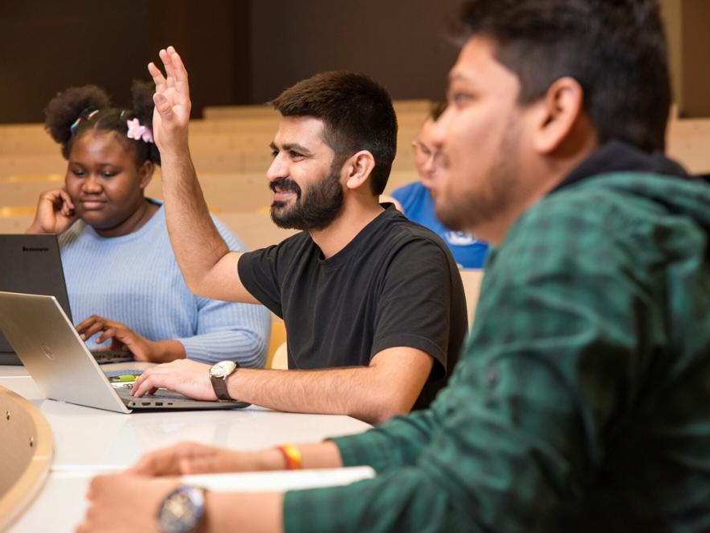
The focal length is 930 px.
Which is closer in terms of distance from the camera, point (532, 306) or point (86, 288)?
point (532, 306)

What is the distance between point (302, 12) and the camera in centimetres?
839

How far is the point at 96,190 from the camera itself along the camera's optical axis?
7.89ft

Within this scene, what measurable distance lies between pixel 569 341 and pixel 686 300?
0.33ft

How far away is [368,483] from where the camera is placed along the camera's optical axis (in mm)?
693

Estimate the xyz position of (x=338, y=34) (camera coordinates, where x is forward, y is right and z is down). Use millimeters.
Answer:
(8369, -147, -2085)

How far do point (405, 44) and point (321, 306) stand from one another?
6924 mm

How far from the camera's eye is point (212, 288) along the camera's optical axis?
6.31 feet

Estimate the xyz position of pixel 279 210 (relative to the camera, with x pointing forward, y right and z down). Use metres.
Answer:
(1.76, -0.14, -0.11)

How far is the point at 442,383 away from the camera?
158cm

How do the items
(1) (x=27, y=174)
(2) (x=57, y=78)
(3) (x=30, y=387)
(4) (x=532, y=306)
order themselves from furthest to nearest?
1. (2) (x=57, y=78)
2. (1) (x=27, y=174)
3. (3) (x=30, y=387)
4. (4) (x=532, y=306)

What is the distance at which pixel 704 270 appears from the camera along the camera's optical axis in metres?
0.69

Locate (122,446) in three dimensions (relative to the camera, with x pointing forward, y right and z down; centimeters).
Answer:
(121, -30, 23)

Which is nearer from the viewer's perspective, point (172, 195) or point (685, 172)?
point (685, 172)

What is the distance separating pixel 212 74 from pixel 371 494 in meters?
7.41

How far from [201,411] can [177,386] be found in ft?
0.24

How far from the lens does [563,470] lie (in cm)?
62

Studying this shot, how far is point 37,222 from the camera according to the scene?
2.52 meters

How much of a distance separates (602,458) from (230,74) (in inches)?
305

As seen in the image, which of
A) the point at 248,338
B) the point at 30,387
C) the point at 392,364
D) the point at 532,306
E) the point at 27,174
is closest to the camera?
the point at 532,306

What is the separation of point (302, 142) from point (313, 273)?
249mm

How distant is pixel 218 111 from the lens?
7232 millimetres

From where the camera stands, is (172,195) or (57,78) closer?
(172,195)
